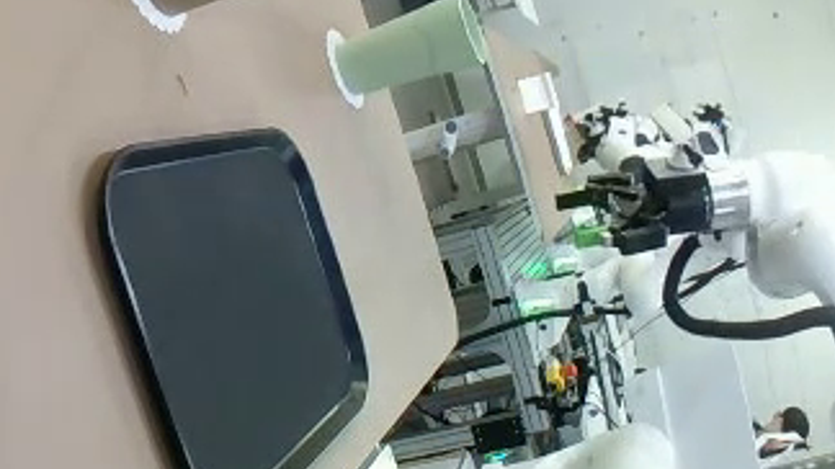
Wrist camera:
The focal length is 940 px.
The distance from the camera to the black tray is 67.9 cm.
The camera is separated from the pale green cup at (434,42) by 100.0 cm.
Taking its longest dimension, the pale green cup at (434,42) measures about 16.7 cm.
